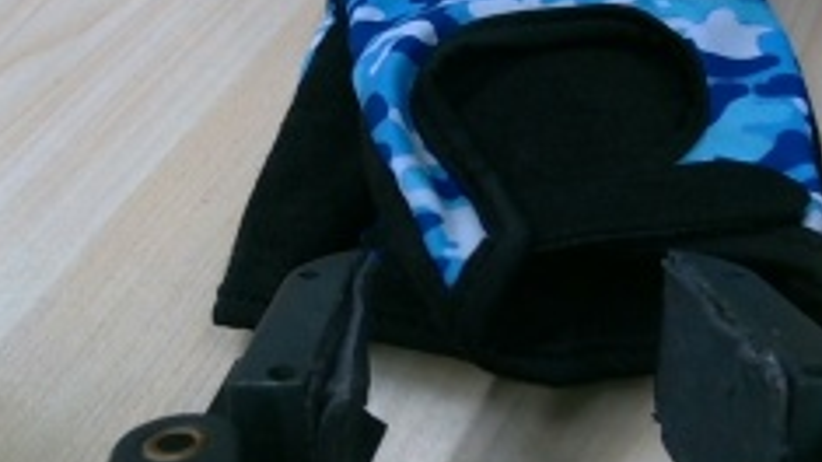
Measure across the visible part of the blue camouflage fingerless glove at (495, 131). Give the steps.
Real size: about 9.5 cm
Opposite edges: (284, 124), (815, 142)
Size in pixels = sqrt((815 - 284)^2 + (142 - 124)^2) = 531 px
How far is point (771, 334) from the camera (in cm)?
7.5
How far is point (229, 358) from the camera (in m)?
0.146
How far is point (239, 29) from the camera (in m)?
0.201
